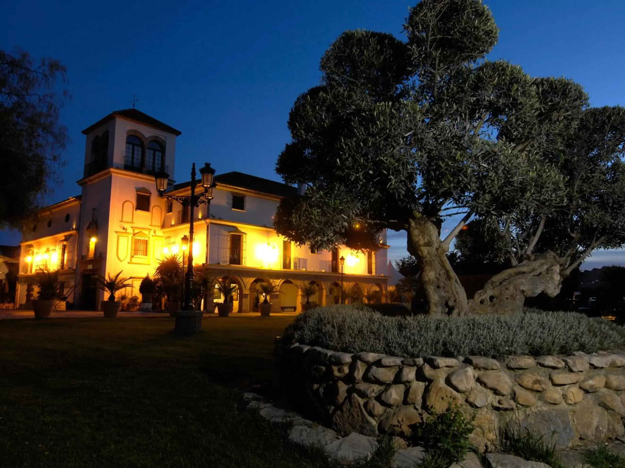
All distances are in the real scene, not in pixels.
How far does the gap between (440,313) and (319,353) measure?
2.73 meters

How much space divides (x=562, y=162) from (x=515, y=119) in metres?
1.71

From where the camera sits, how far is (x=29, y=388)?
6236 millimetres

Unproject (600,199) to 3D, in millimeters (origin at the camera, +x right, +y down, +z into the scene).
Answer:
(5132, -609, 8499)

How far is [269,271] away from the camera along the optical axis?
1360 inches

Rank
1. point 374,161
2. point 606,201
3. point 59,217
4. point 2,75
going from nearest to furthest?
point 374,161
point 606,201
point 2,75
point 59,217

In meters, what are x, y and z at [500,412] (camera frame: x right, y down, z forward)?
(1.71, 1.62, 4.35)

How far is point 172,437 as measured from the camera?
14.9ft

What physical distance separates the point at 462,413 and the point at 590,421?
4.53 feet

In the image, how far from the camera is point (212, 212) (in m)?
32.9

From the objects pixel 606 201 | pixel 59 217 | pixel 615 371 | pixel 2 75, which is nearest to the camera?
pixel 615 371

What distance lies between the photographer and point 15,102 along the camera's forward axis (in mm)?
10434

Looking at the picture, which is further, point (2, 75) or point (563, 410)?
point (2, 75)

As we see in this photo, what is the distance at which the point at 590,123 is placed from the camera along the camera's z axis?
27.5 ft

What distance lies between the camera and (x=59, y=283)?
74.3 feet

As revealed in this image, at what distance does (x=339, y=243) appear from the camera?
9.27 metres

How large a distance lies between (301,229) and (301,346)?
103 inches

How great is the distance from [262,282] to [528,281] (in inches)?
1114

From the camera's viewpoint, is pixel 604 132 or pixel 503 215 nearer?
pixel 503 215

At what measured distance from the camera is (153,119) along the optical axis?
119 feet

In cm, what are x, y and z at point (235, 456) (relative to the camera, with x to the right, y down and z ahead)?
(-65, 189, 408)

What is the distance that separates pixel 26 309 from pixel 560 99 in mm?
36430
